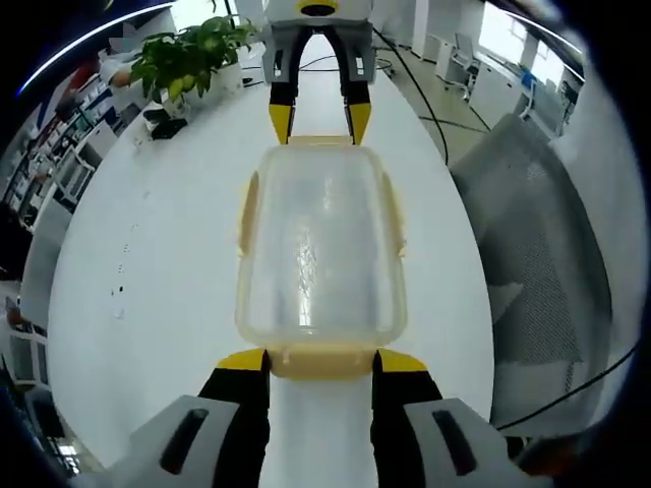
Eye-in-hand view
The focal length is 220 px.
**I need to know which of pixel (224,284) and pixel (209,200) is farther from the camera.**
Pixel (209,200).

**What distance is pixel (460,310) from the camera at in millimetres?**
Roughly 223mm.

**depth from camera for pixel (486,206)
Use millimetres.**
Roughly 272mm.

**Estimate the distance from the camera to pixel (182,260). Use millimetres.**
Roughly 270mm.

**Estimate depth: pixel (451,295). Use millimetres.**
Roughly 232mm.

